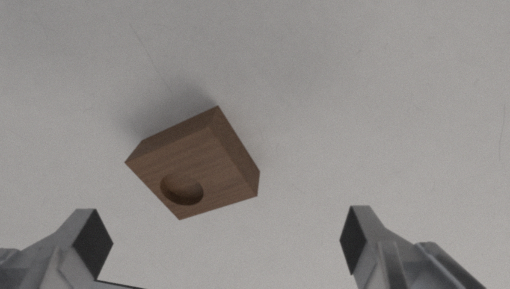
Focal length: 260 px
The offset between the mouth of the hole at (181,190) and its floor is 0.3 in.
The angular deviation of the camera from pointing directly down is 35°.
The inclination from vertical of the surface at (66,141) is 90°.
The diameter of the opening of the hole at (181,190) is 1.1 in.
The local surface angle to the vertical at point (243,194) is 90°.
